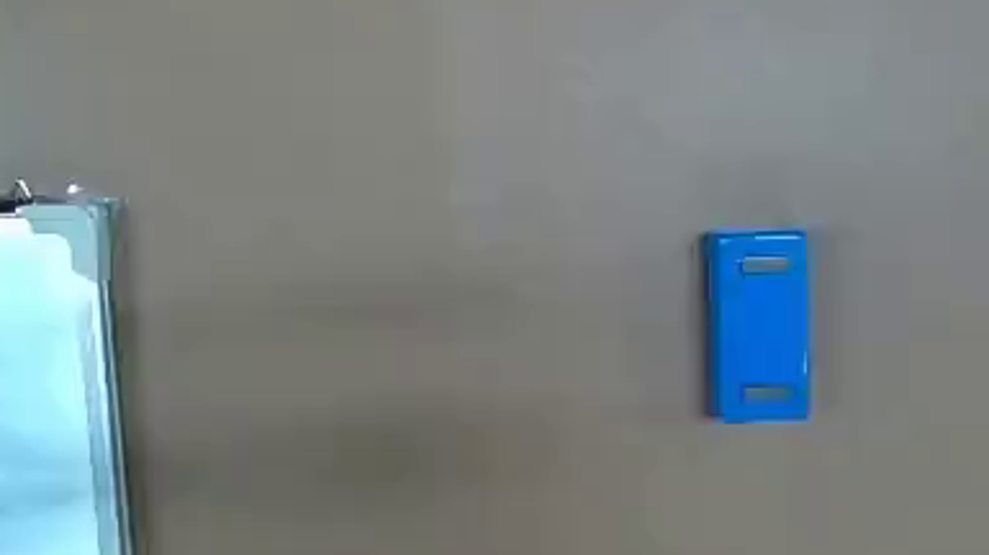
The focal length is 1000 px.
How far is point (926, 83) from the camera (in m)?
0.571
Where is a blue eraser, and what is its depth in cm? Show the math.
Pixel: (759, 271)
Edge pixels: (759, 232), (759, 420)
Span in pixels = 420 - 232 = 188 px
Actual span: about 10.7 cm
Distance = focal length * actual span / span in pixels = 1000 * 10.7 / 188 = 56.9 cm
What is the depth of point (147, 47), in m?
0.576
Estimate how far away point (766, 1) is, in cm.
56.8
